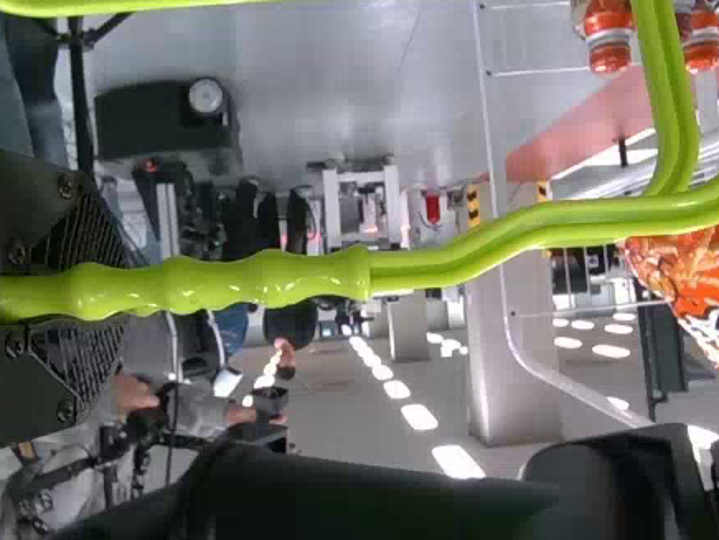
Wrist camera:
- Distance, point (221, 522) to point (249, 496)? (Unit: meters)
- The distance is about 0.019 meters.
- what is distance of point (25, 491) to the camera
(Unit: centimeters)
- It's 119.7 centimeters away.
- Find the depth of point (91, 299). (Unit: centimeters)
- Roughly 16.0 centimeters from the viewpoint.
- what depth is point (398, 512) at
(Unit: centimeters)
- Looks like 29.5 centimeters.
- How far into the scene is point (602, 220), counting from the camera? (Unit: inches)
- I'd estimate 6.5 inches.
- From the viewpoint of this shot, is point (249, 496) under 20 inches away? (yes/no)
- Yes.
